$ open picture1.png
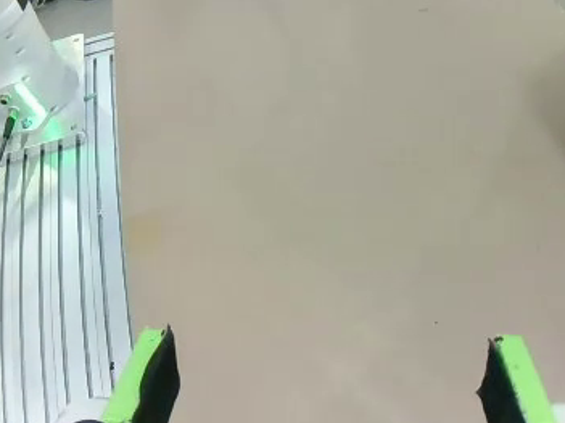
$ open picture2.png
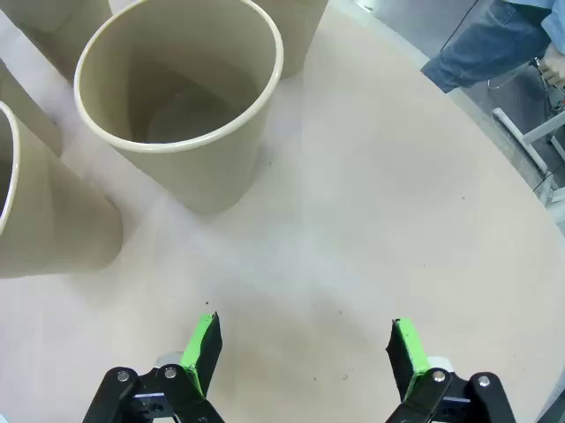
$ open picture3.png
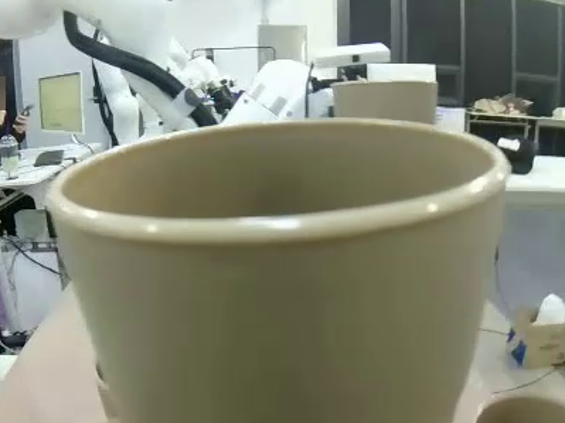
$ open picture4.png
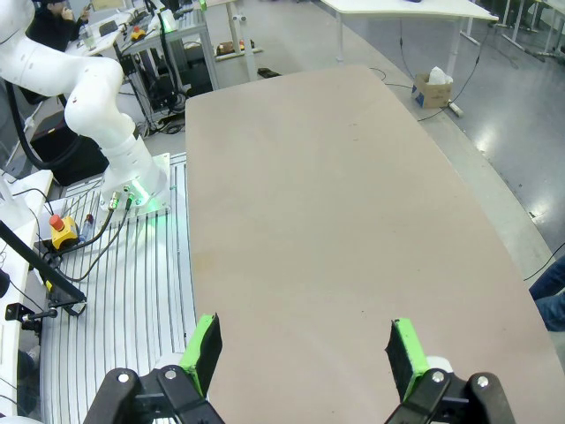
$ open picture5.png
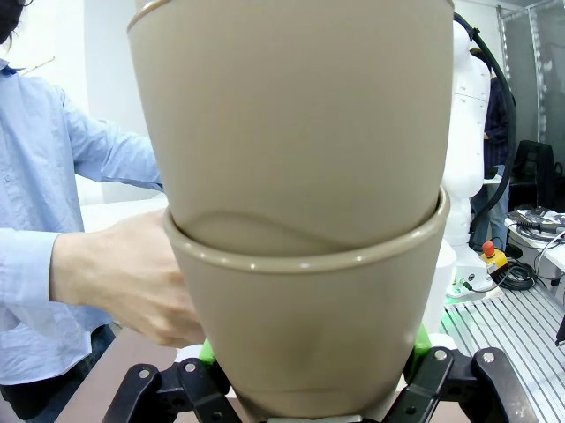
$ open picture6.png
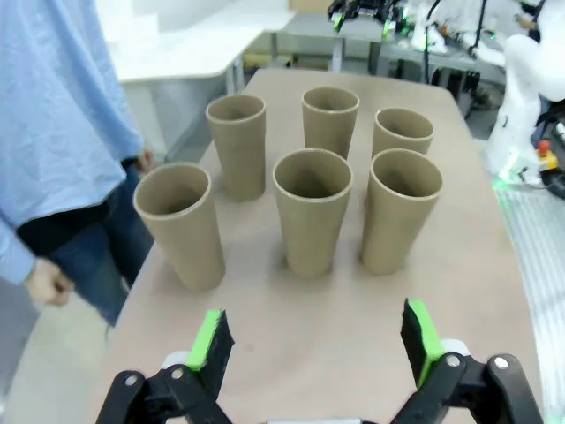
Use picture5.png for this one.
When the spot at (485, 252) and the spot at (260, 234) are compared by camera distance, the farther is the spot at (485, 252).
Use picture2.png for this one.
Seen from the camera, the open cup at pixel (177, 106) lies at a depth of 26.4cm.
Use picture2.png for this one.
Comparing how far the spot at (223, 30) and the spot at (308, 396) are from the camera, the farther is the spot at (308, 396).
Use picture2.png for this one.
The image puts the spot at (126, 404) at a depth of 7.3cm.
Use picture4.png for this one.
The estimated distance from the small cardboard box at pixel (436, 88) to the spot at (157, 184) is 210.8cm.
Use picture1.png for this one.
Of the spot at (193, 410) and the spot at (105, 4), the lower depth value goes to the spot at (193, 410).
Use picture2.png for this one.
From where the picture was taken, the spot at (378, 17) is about 140.1cm away.
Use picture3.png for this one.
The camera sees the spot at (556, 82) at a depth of 546.8cm.
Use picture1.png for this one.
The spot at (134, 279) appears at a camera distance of 55.4cm.
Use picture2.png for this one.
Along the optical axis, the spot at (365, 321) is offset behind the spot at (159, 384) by 16.8cm.
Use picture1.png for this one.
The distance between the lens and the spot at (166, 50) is 71.5cm.
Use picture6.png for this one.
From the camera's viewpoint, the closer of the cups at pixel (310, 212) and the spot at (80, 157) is the cups at pixel (310, 212).
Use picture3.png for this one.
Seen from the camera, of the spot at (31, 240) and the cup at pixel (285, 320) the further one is the spot at (31, 240).
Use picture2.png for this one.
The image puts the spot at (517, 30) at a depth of 52.3cm.
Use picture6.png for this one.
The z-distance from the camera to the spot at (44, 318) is 127.5cm.
